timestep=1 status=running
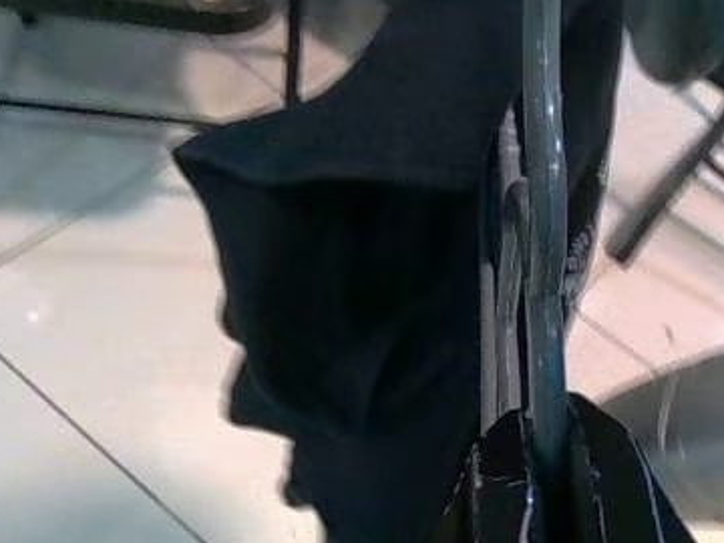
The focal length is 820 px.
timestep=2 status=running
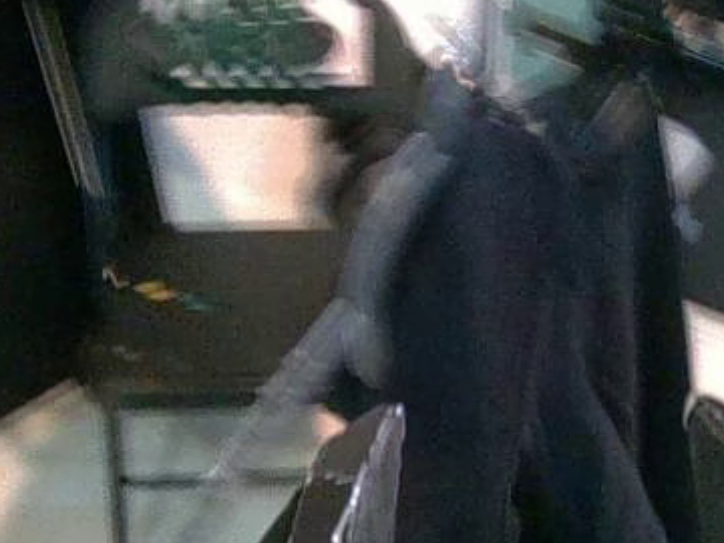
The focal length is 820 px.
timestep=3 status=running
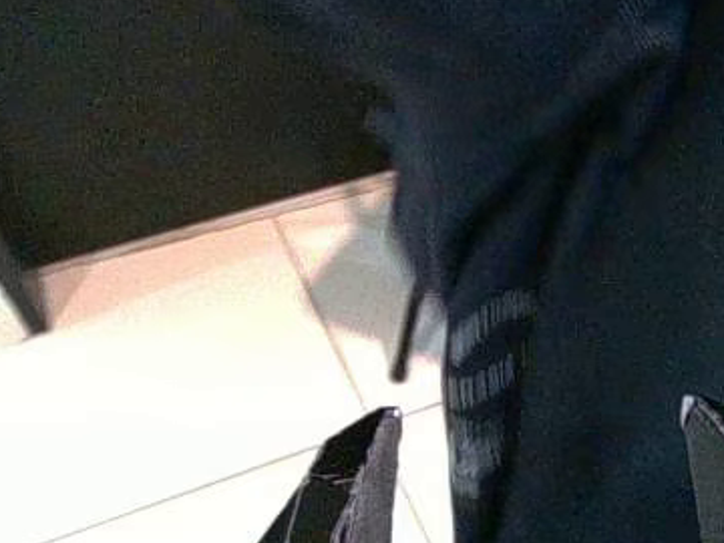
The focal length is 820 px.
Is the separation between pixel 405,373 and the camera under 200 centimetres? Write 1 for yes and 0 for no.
1
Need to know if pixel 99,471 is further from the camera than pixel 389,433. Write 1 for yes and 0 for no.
1
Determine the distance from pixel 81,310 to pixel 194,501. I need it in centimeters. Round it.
33 centimetres
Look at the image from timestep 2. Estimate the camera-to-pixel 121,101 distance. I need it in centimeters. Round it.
95 centimetres
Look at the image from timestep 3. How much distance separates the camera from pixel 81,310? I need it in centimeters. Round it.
109 centimetres
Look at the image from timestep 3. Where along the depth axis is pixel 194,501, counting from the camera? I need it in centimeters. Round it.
90 centimetres
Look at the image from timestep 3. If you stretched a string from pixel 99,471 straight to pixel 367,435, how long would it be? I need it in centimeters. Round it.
89 centimetres
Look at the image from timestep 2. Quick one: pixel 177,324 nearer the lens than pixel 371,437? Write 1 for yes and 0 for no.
0
